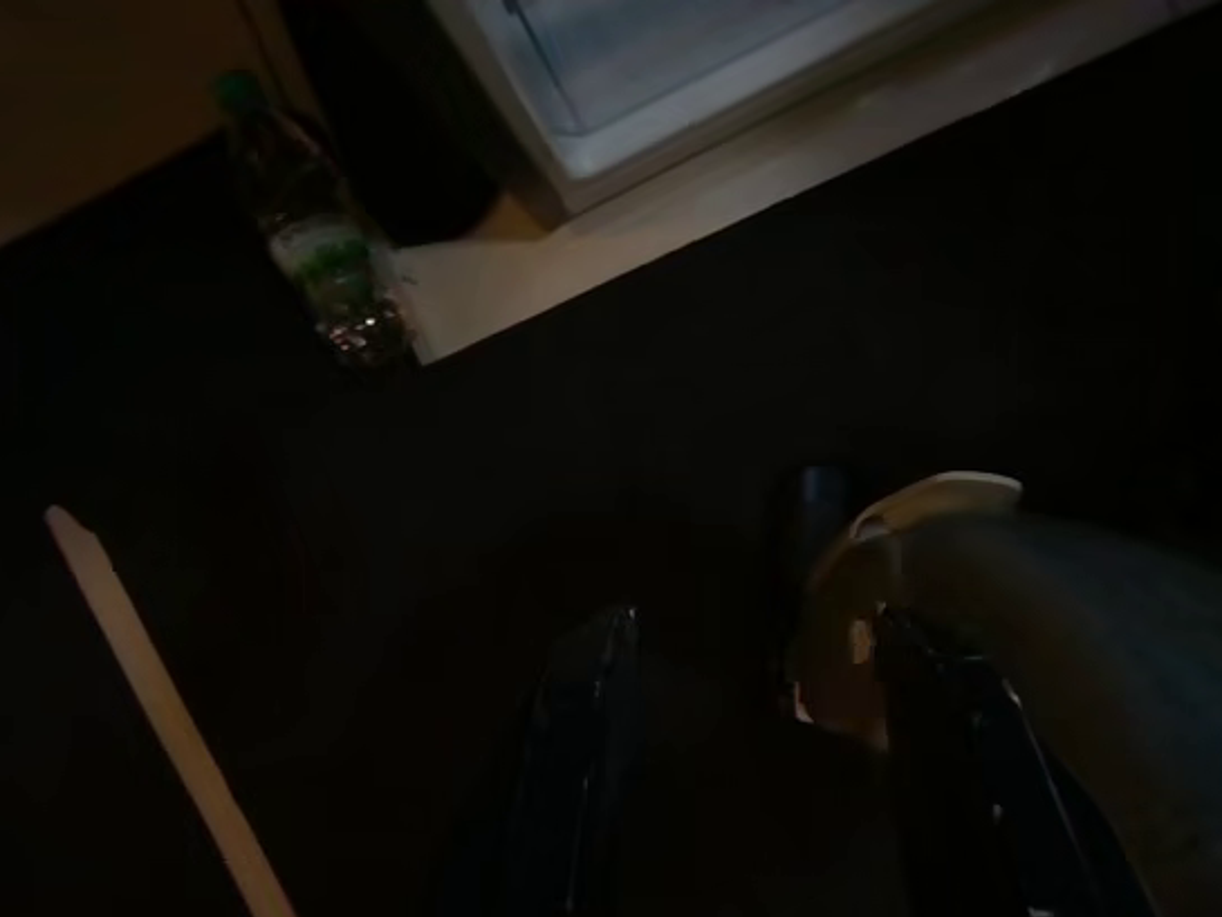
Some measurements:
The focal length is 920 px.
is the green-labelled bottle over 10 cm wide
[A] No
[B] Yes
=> A
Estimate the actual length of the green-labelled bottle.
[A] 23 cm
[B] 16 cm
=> A
